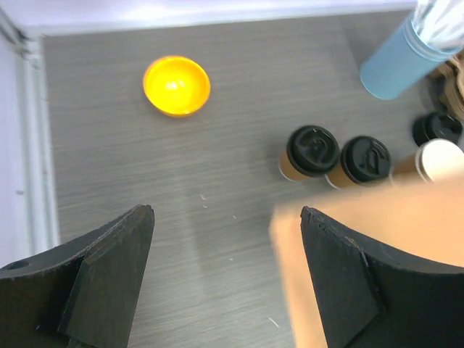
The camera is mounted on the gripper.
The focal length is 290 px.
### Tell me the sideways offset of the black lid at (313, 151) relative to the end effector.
right 13.4 centimeters

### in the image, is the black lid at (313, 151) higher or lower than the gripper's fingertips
higher

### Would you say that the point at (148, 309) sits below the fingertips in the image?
yes

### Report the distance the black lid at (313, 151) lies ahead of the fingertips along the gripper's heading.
about 23.6 centimeters

